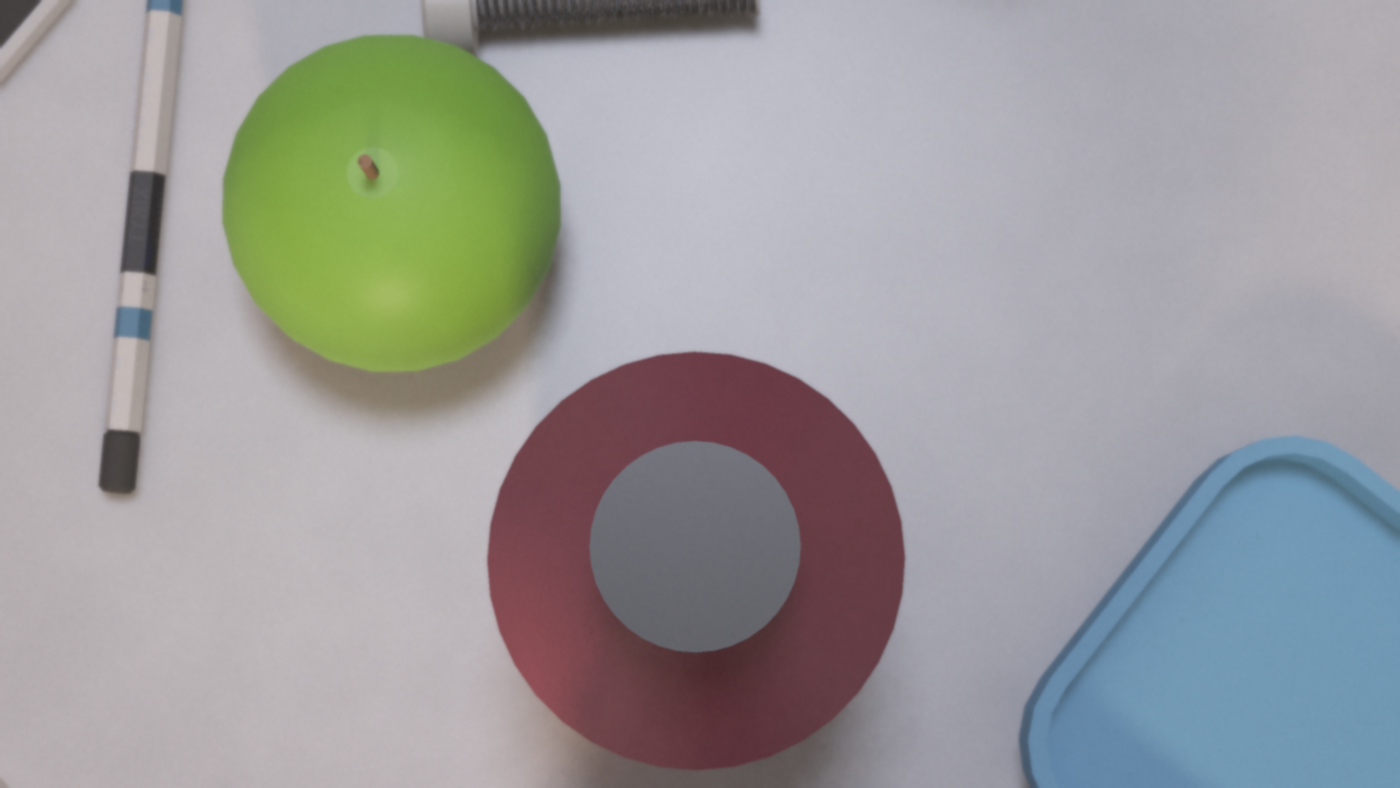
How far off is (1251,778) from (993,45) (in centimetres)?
15.4

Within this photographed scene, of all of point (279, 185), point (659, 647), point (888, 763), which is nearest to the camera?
point (659, 647)

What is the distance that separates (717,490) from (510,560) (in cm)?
4.9

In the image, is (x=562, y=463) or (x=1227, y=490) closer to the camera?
(x=562, y=463)

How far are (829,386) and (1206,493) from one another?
0.250 ft

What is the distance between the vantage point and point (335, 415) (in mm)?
496

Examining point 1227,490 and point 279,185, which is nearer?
point 279,185

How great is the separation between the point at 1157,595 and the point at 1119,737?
0.029m

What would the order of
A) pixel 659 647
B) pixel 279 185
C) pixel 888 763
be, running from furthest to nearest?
pixel 888 763, pixel 279 185, pixel 659 647

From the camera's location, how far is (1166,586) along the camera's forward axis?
48.9cm

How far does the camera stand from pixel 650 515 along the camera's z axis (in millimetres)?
356

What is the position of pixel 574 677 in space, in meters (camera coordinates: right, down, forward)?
(-0.019, 0.044, 0.386)

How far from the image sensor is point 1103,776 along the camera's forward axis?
485 millimetres

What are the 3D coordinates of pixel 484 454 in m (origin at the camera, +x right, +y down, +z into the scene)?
(-0.043, 0.012, 0.495)

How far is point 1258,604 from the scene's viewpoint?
1.603 ft

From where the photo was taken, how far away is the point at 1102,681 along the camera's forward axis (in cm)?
48.7

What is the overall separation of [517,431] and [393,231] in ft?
0.220

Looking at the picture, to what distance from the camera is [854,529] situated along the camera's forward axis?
1.267 ft

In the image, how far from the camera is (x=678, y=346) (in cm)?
49.7

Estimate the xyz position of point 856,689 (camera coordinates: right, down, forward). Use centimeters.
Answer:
(2.5, 4.7, 39.4)

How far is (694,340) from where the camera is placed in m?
0.497

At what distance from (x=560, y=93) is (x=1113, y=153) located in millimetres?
112
